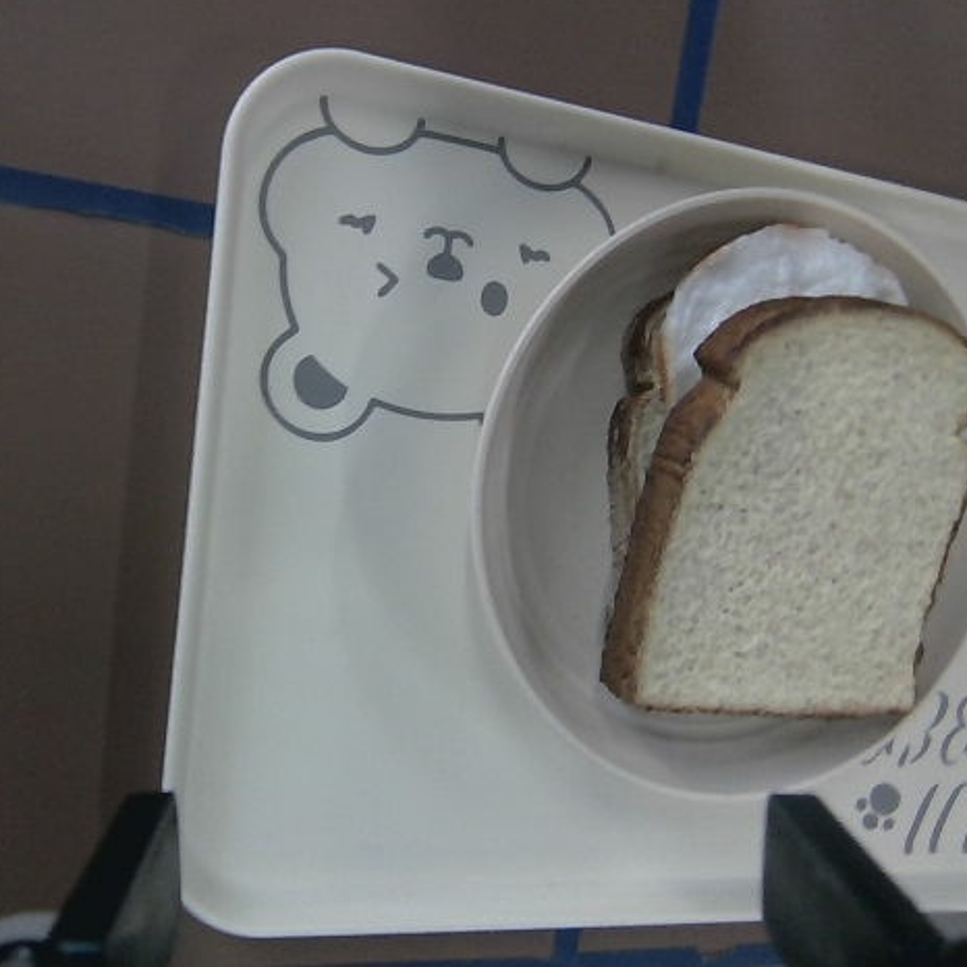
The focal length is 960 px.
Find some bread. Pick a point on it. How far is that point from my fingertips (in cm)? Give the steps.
Where the fingertips would meet: at (464, 818), depth ~ 16.0 cm
Bread: at (810, 478), depth ~ 28.9 cm
Forward = object depth - fingertip depth = 28.9 - 16.0 = 12.9 cm
Right of the fingertips ~ 11.4 cm
Down from the fingertips ~ -5.6 cm
Total distance = sqrt(forward**2 + right**2 + down**2) = sqrt(12.9**2 + 11.4**2 + (-5.6)**2) = 18.1 cm
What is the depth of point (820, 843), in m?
0.128
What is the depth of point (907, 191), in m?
0.330
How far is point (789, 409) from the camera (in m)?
0.280
